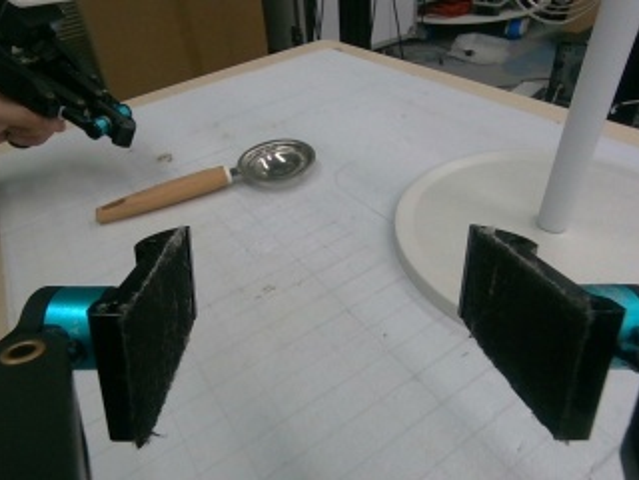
Checking: how far is pixel x=530, y=385 from pixel x=200, y=31?
[1] 324.6 centimeters
[2] 523.3 centimeters
[3] 201.4 centimeters
[4] 843.7 centimeters
3

Can you see whether pixel x=530, y=385 or pixel x=200, y=31 is farther from the camera?
[1] pixel x=530, y=385
[2] pixel x=200, y=31
2

Pixel x=330, y=417 or pixel x=444, y=59: which one is farther away from the camera?
[1] pixel x=444, y=59
[2] pixel x=330, y=417
1

which is nearer, pixel x=438, y=165 or pixel x=348, y=123
[1] pixel x=438, y=165
[2] pixel x=348, y=123
1

What is the Euclidean distance between pixel x=438, y=165 and pixel x=330, y=417?
[1] 14.7 centimeters
[2] 25.6 centimeters
2

